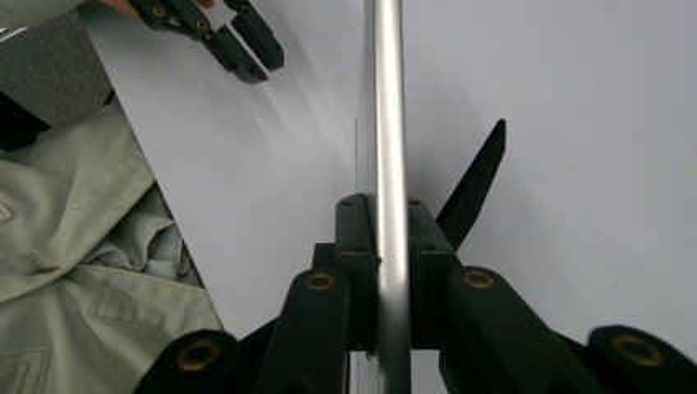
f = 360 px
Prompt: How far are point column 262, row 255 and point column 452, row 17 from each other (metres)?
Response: 0.237

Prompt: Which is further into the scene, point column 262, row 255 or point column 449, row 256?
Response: point column 262, row 255

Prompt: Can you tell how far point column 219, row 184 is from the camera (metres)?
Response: 0.274

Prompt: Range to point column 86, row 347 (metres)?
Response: 0.245

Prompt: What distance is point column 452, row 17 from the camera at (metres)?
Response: 0.281

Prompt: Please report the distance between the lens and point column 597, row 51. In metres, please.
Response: 0.271

